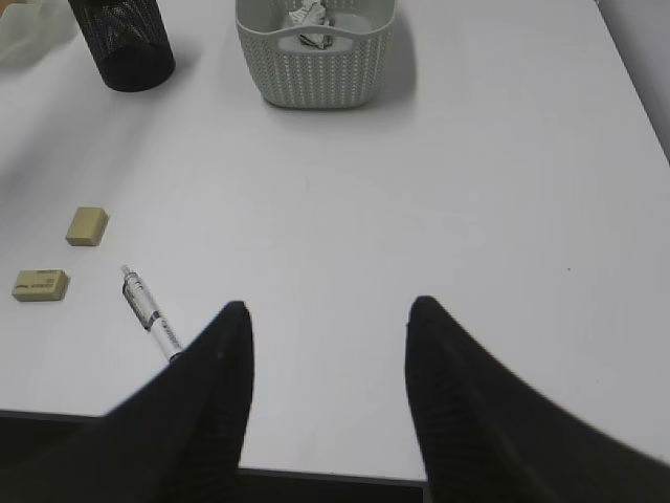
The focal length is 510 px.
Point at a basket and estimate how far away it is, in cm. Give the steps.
Pixel: (296, 75)
Endpoints: (245, 54), (386, 54)
Size in the image = 386 - 245 = 141 px
Real size ~ 13.1 cm
Depth = focal length * real size / size in the image = 510 * 13.1 / 141 = 47.4 cm
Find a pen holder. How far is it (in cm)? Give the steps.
Pixel: (124, 30)
Endpoints: (90, 50), (163, 26)
Size in the image = sqrt((163 - 90)**2 + (50 - 26)**2) = 77 px
Real size ~ 7.6 cm
Depth = focal length * real size / size in the image = 510 * 7.6 / 77 = 50.3 cm
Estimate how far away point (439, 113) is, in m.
0.511
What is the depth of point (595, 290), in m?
0.388
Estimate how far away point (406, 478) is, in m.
0.311
